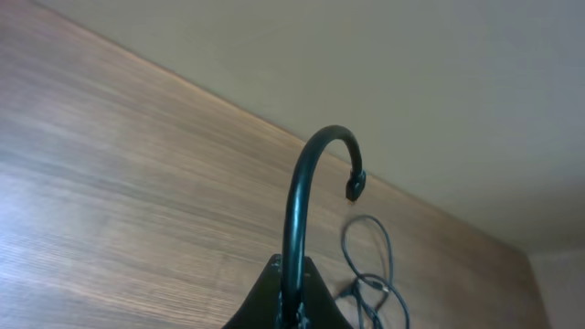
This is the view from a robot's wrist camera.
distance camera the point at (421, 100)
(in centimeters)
51.3
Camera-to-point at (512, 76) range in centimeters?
44.9
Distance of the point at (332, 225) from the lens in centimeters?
57.5
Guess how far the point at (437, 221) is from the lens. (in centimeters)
75.9
